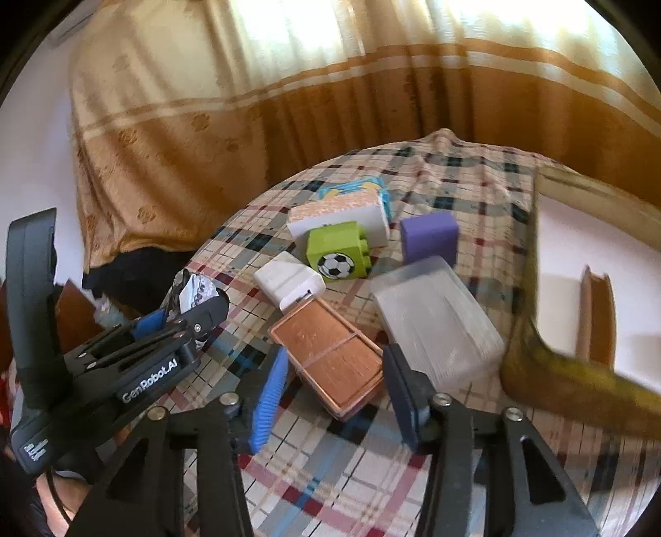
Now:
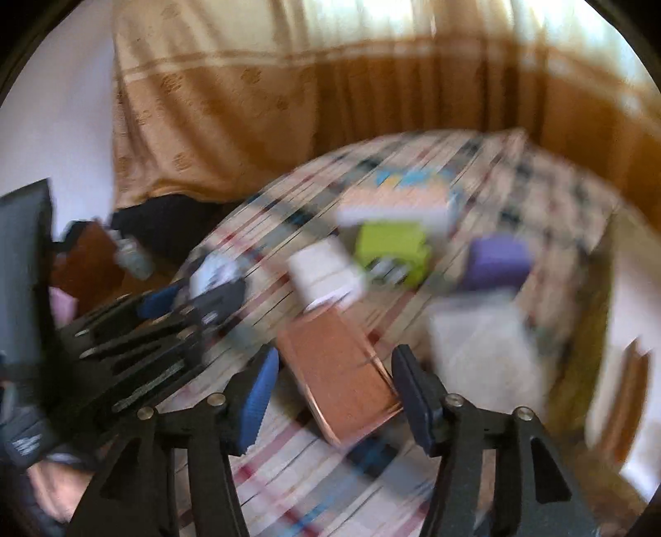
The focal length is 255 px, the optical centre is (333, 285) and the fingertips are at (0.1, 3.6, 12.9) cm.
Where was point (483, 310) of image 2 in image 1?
[422, 275]
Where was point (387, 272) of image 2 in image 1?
[336, 265]
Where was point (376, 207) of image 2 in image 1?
[318, 217]
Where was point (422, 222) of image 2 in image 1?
[360, 219]
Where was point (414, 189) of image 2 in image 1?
[350, 195]
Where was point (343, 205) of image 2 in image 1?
[290, 221]
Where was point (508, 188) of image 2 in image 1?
[440, 176]
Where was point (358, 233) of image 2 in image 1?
[307, 241]
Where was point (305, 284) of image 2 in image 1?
[271, 290]
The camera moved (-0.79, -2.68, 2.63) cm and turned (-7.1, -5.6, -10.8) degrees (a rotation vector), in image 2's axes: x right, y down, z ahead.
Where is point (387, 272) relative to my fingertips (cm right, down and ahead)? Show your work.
Same point in image 1: (336, 265)
Lens distortion: small
Corrected for the turn = (336, 265) rotated by (7.1, 5.6, 10.8) degrees = (368, 236)
Shift in y = 236 - 272 = -36 px
Pixels from centre = 236 - 285 = -49 px
Depth = (focal length * move down - pixels from centre * move ahead) / shift = (255 * (-2.68) - (-49) * 2.63) / (-36) = (-683.4 - (-128.87)) / (-36) = -554.53 / (-36) = 15.4 cm
Right of the camera = (x - centre x) * depth / focal length = (387 - 333) * 15.4 / 255 = 3.3 cm
Down from the camera = (y - centre y) * depth / focal length = (272 - 285) * 15.4 / 255 = -0.8 cm
Offset = (right, down, depth) - fingertips = (3.3, -0.8, 15.4) - (0.1, 3.6, 12.9) = (3.2, -4.4, 2.5) cm
If I closed now, would that point be between the fingertips? no
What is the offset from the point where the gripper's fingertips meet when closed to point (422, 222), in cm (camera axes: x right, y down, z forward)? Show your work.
Same point in image 1: (360, 219)
Lens distortion: small
Corrected for the turn = (360, 219) rotated by (7.1, 5.6, 10.8) degrees = (403, 192)
Shift in y = 192 - 222 = -30 px
Pixels from centre = 192 - 285 = -93 px
Depth = (focal length * move down - pixels from centre * move ahead) / shift = (255 * (-2.68) - (-93) * 2.63) / (-30) = (-683.4 - (-244.59)) / (-30) = -438.81 / (-30) = 14.6 cm
Right of the camera ≈ 5.5 cm
Down from the camera ≈ -3.8 cm
Offset = (right, down, depth) - fingertips = (5.5, -3.8, 14.6) - (0.1, 3.6, 12.9) = (5.4, -7.4, 1.7) cm
If I closed now, would that point be between the fingertips? no
